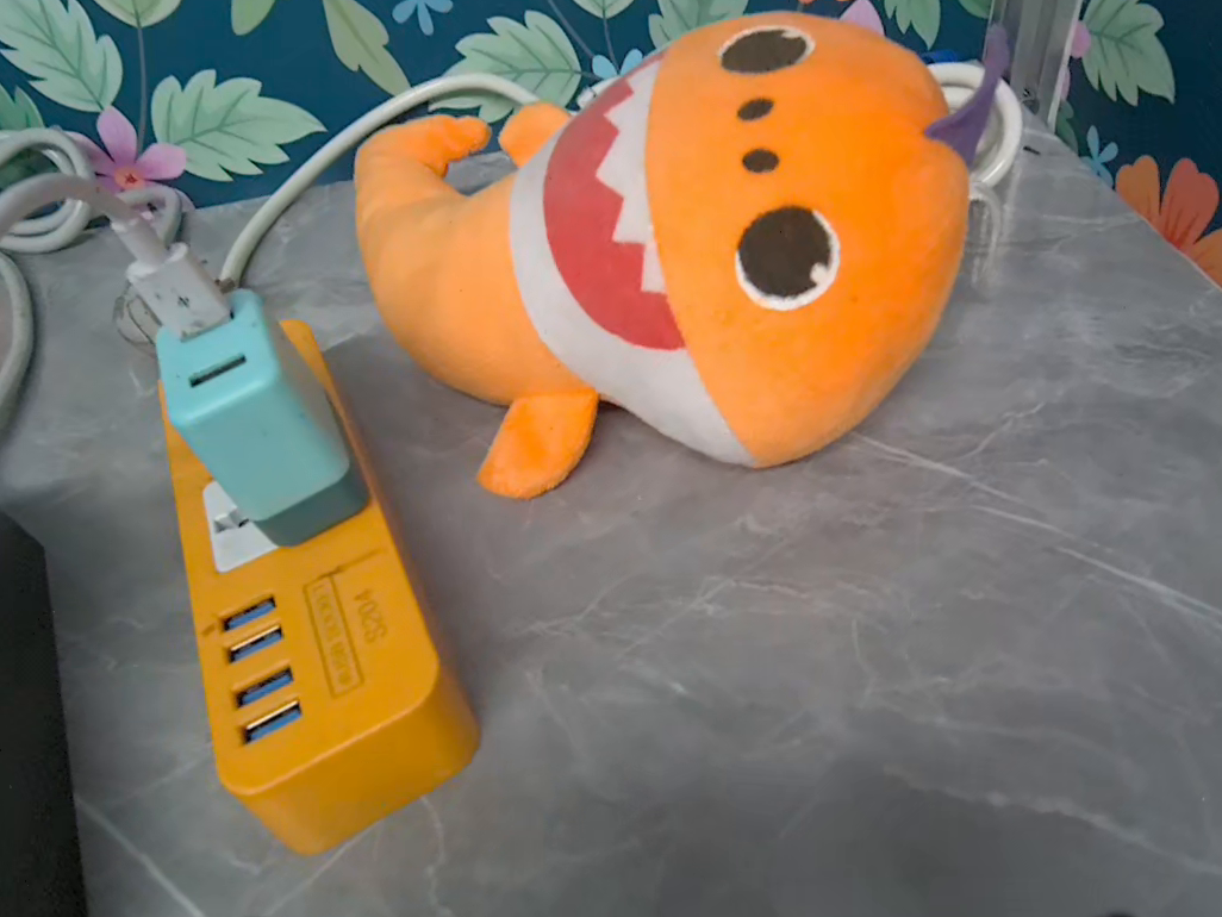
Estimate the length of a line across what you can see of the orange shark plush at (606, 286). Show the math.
True span ≈ 16.4 cm
Edges: (403, 348), (967, 178)
Apparent span = √((967 - 403)² + (348 - 178)²) = 589 px
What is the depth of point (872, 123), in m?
0.182
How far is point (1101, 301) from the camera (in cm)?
29.0
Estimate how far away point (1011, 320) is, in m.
0.286
